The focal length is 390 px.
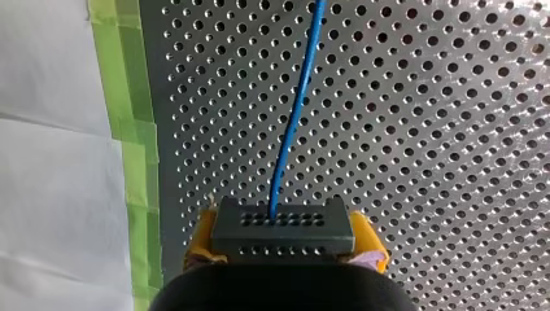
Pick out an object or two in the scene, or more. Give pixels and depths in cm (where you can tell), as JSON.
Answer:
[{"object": "perforated tabletop", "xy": [454, 130], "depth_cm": 34.9}, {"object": "connector", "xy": [282, 227]}, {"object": "blue cable", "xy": [295, 122]}]

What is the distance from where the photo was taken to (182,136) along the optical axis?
0.40 meters

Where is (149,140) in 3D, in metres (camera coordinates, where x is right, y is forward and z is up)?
(-0.134, 0.413, 0.027)

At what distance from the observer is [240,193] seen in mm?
422

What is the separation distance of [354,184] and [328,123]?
7.0 centimetres

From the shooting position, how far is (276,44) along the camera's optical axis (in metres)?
0.35

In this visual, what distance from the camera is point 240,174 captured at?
0.41 meters

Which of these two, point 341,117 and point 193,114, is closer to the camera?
point 341,117

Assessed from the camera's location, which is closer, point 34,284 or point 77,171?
point 77,171

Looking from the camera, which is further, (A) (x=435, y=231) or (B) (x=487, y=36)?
(A) (x=435, y=231)

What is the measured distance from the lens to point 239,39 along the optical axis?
348 millimetres

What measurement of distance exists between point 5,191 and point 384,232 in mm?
474

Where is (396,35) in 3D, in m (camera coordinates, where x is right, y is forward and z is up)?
(0.098, 0.323, 0.108)

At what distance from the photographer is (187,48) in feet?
1.18

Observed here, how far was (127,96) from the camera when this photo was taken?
0.39 metres

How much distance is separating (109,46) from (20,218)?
11.91 inches

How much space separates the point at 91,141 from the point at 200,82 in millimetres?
152

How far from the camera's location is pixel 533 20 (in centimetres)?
29.9
